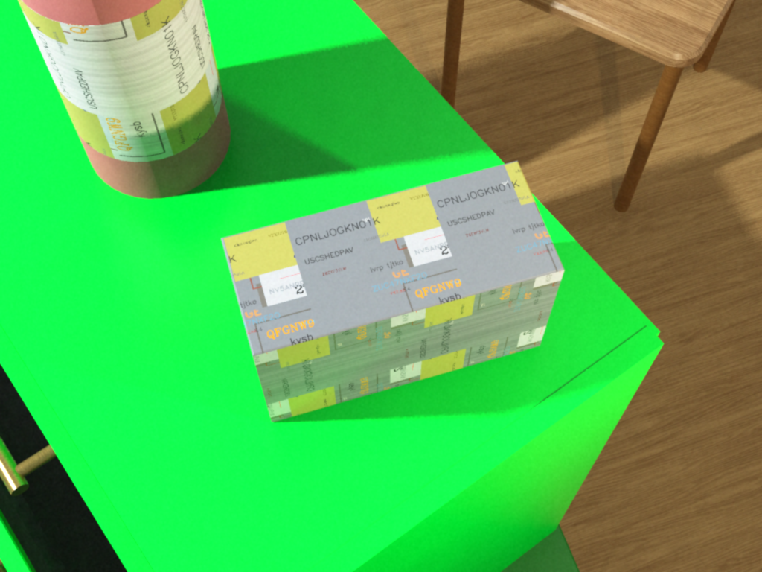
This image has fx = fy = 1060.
Which object lies further away from the lens, the spot at 249,13 or the box near 394,288? Tell me briefly.
The spot at 249,13 is more distant.
Which object lies further away from the lens, the spot at 302,160 or the spot at 476,222? Tell me briefly.
The spot at 302,160 is more distant.
Which object lies further away from the lens, the spot at 755,269 or the spot at 33,439? Tell me briefly.
The spot at 755,269 is more distant.
Which object lies further away from the lens, the spot at 18,240 or the spot at 617,39? Tell me briefly.
The spot at 617,39 is more distant.
How far off is the box near 394,288 from the spot at 33,439? In centimetres, please. A rough figure will do. Tell me briefly.
Looks like 40 cm.
Measure how far the spot at 617,39 and the spot at 18,240 are from each other. In centimetres, please. A rough figure will do. Tell me briefly.
The distance is about 121 cm.
